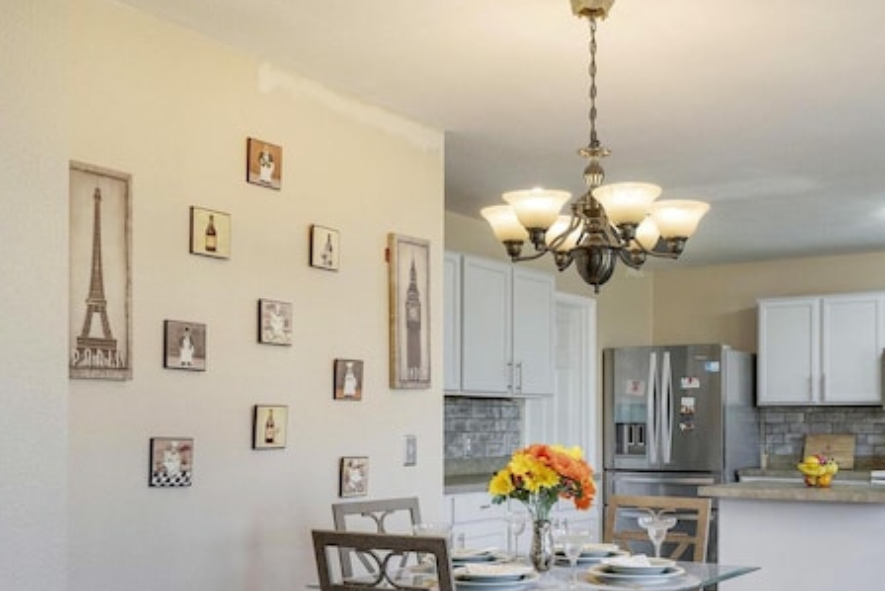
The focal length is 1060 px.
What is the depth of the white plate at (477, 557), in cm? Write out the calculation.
Edge pixels: (452, 560), (502, 556)
True span ≈ 14.9 cm
Span in pixels = √((502 - 452)² + (560 - 556)²) = 50 px
Depth = focal length × true span / span in pixels = 1060 × 14.9 / 50 = 315.9 cm
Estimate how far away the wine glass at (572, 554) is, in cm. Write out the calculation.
Edge pixels: (582, 531), (571, 584)
True span ≈ 15.8 cm
Span in pixels = √((582 - 571)² + (584 - 531)²) = 54 px
Depth = focal length × true span / span in pixels = 1060 × 15.8 / 54 = 310.1 cm
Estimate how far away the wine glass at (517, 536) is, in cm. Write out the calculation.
Edge pixels: (517, 509), (519, 557)
True span ≈ 14.1 cm
Span in pixels = √((519 - 517)² + (557 - 509)²) = 48 px
Depth = focal length × true span / span in pixels = 1060 × 14.1 / 48 = 311.4 cm
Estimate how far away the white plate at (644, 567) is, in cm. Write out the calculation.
Edge pixels: (595, 570), (682, 570)
True span ≈ 23.9 cm
Span in pixels = 682 - 595 = 87 px
Depth = focal length × true span / span in pixels = 1060 × 23.9 / 87 = 291.2 cm
